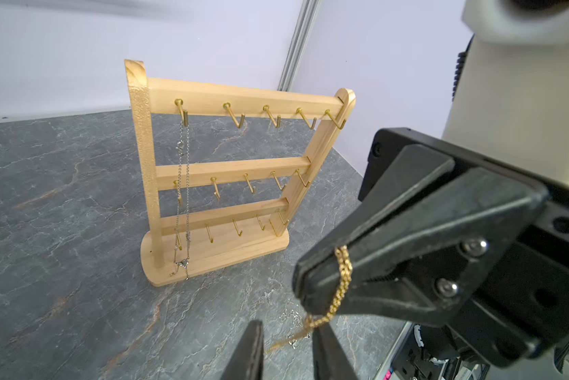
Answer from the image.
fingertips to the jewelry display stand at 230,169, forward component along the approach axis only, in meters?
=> The jewelry display stand at 230,169: 0.201 m.
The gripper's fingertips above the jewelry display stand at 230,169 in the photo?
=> No.
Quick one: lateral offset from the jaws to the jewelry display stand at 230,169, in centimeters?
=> 6.4 cm left, approximately.
